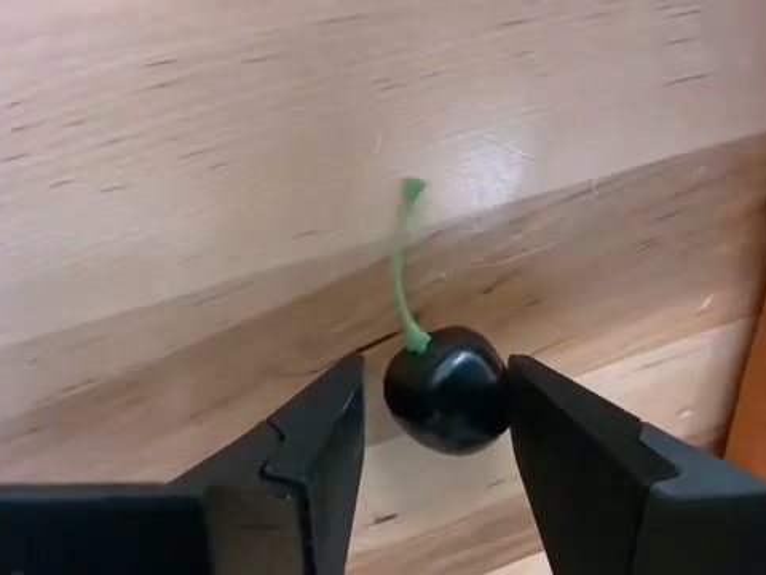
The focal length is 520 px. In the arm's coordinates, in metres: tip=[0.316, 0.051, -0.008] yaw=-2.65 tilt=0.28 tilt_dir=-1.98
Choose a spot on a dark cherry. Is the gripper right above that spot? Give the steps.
Dark cherry: at (446, 390)
Where the gripper would land: (445, 382)
Error right in the picture: about -0.003 m
Error up in the picture: about 0.001 m
Picture right, in the arm's axes = (cos(yaw), sin(yaw)) = (cos(-2.65), sin(-2.65)) = (-0.882, -0.472)
Picture up, in the arm's axes = (-sin(yaw), cos(yaw)) = (0.472, -0.882)
Move = error right * picture right + error up * picture up = -0.003 * (-0.882, -0.472) + 0.001 * (0.472, -0.882) = (0.003, 0.001) m
Goal = tip + move = (0.316, 0.051) + (0.003, 0.001) = (0.319, 0.052) m
Length of the move = sqrt(0.003^2 + 0.001^2) = 0.003 m
Lined up (within 0.02 m)? 0.003 < 0.02, so yes
